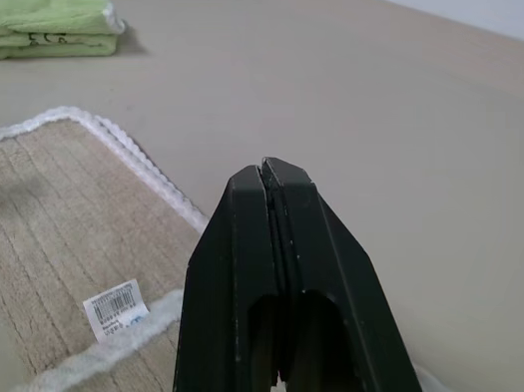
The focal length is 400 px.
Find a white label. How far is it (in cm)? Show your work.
Position in the image: (116, 306)
Endpoints: (89, 323), (142, 298)
Size in the image = √((142 − 89)² + (323 − 298)²) = 59 px
True size ≈ 2.6 cm
Distance from the camera = focal length × true size ÷ size in the image = 400 × 2.6 ÷ 59 = 17.6 cm
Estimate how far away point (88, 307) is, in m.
0.183
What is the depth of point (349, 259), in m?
0.065
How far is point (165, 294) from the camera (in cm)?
18.8
